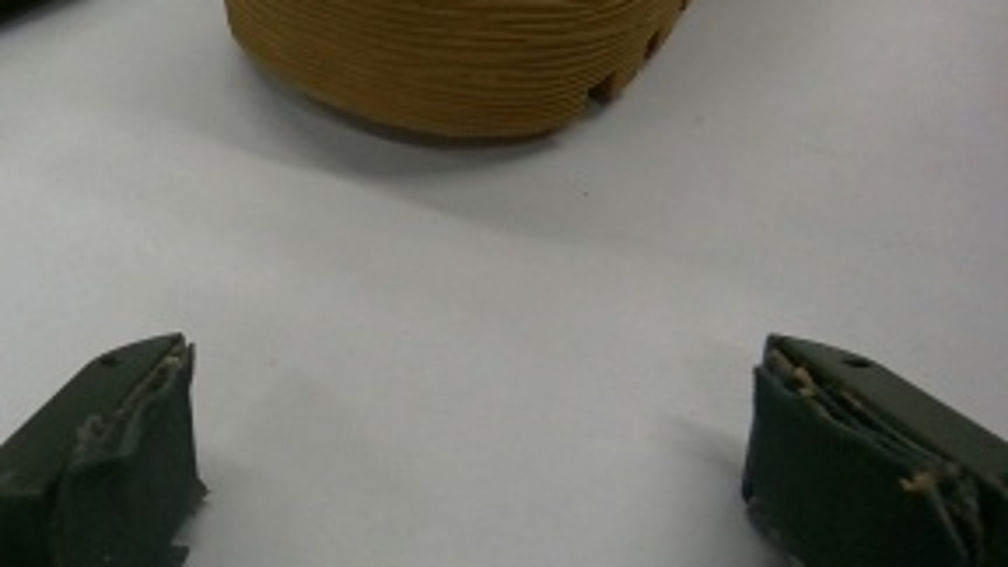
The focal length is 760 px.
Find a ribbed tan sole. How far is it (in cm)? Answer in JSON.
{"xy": [449, 26], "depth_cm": 11.8}
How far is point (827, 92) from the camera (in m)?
0.150
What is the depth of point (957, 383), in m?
0.113
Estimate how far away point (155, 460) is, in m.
0.077
